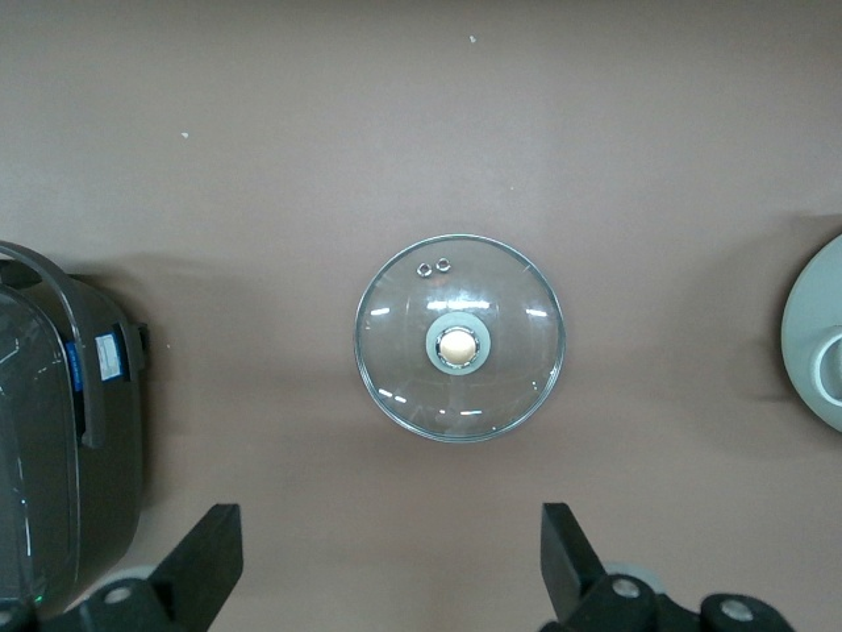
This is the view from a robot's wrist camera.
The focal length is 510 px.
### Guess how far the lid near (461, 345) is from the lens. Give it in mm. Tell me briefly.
Along the camera's viewing axis, the lid near (461, 345) is 559 millimetres out.

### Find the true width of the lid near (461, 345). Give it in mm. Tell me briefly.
For the lid near (461, 345), the width is 238 millimetres.

